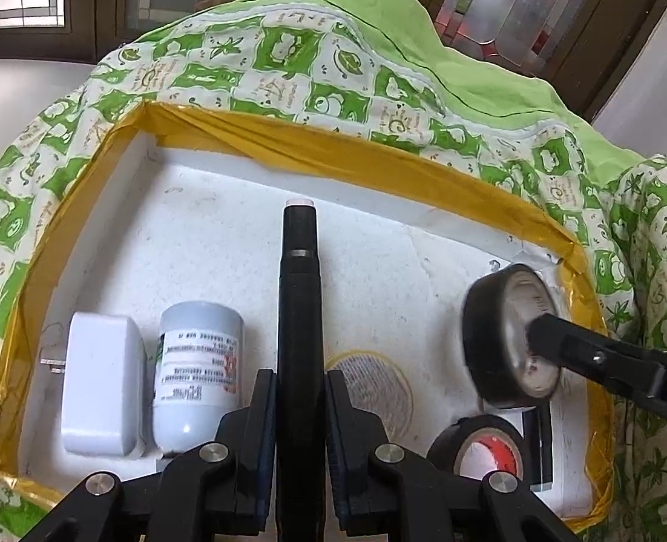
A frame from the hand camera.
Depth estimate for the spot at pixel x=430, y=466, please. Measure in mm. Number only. 74
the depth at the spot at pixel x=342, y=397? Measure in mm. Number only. 102
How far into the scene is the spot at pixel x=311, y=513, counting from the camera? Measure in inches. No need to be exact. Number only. 4
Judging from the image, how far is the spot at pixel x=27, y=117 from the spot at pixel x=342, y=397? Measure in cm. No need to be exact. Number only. 124
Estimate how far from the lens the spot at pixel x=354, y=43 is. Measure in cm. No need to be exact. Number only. 24
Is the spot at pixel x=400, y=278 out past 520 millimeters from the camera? no
